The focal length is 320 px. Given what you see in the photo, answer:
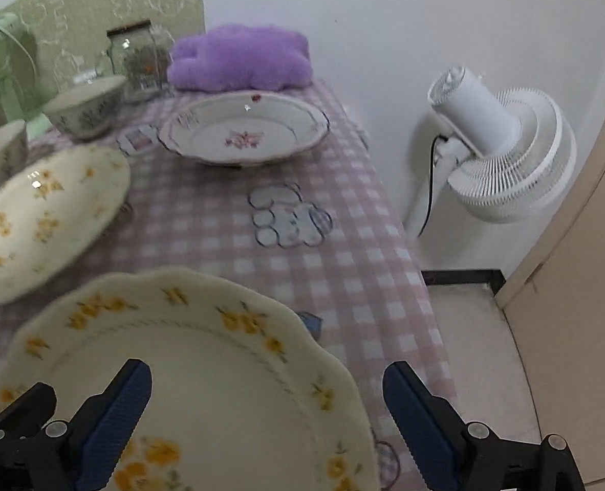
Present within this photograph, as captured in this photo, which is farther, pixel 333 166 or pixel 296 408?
pixel 333 166

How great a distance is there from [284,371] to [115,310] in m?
0.10

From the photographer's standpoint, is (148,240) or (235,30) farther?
(235,30)

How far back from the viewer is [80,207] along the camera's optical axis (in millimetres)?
233

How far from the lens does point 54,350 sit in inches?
5.24

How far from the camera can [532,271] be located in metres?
0.92

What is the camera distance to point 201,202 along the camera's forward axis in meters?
0.26

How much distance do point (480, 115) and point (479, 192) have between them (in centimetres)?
12.9

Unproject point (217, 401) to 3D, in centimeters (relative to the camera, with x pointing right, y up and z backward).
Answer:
(-4.5, -8.3, -15.0)

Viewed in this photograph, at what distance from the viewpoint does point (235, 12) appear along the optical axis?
426mm

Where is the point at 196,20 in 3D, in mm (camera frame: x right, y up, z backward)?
(-167, 399, -423)

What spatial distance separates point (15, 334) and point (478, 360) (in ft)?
3.97

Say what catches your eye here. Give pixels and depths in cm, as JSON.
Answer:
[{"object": "scalloped cream yellow-flowered plate", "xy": [229, 418], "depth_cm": 14.5}]

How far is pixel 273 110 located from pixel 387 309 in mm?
274

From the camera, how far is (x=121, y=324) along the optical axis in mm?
156

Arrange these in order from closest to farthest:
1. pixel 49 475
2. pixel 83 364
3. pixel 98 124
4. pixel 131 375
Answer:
1. pixel 49 475
2. pixel 131 375
3. pixel 83 364
4. pixel 98 124

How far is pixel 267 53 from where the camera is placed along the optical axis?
16.18 inches

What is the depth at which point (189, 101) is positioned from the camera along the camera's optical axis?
0.42m
